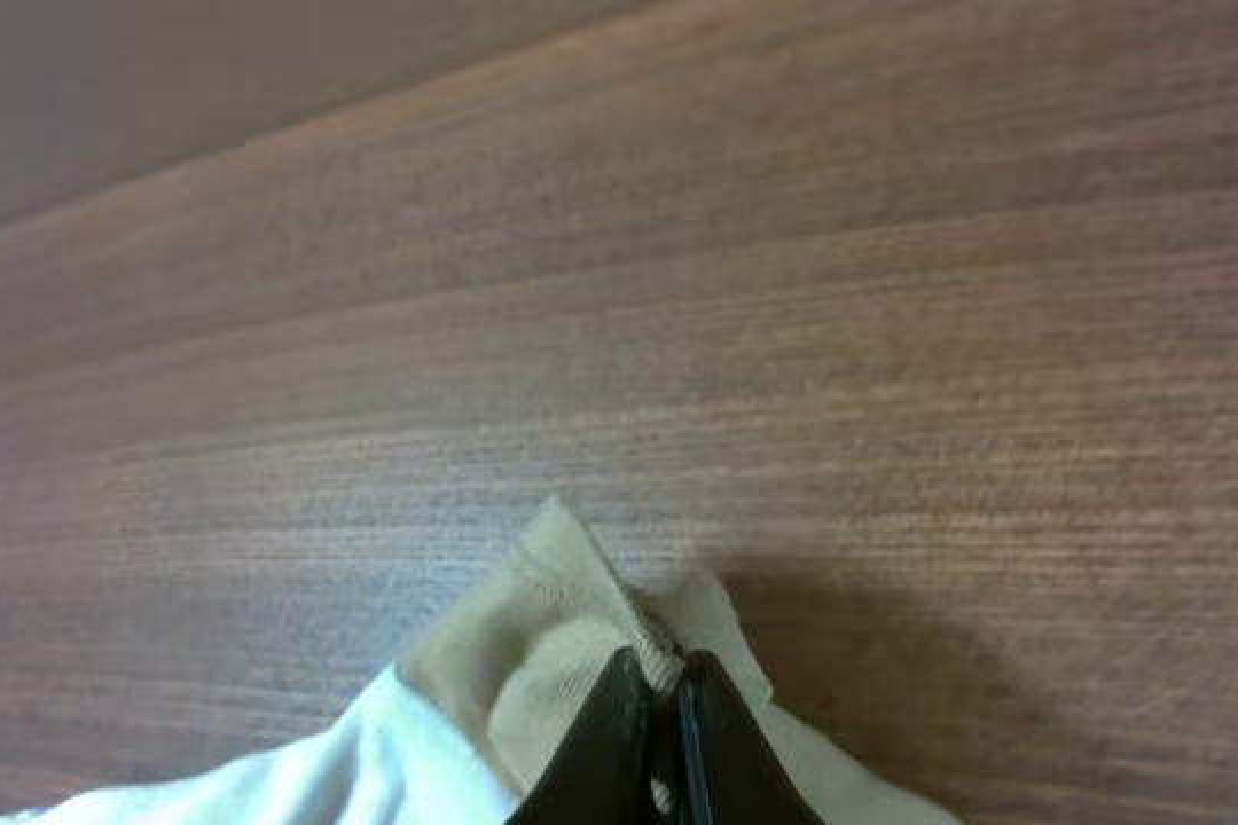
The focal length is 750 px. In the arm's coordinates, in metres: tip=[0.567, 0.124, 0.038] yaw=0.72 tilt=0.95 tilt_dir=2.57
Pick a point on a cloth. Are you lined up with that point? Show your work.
Cloth: at (434, 755)
Spot straight below the gripper: (769, 713)
Gap right in the picture: about -0.067 m
Gap up in the picture: about -0.007 m
Picture right, in the arm's axes = (cos(yaw), sin(yaw)) = (cos(0.72), sin(0.72)) = (0.752, 0.659)
Picture up, in the arm's axes = (-sin(yaw), cos(yaw)) = (-0.659, 0.752)
Move = gap right * picture right + gap up * picture up = -0.067 * (0.752, 0.659) + (-0.007) * (-0.659, 0.752) = (-0.046, -0.049) m
New position = tip + move = (0.567, 0.124) + (-0.046, -0.049) = (0.521, 0.075) m
Length of the move = sqrt((-0.046)^2 + (-0.049)^2) = 0.067 m
Lined up (within 0.02 m)? 0.067 >= 0.02, so no
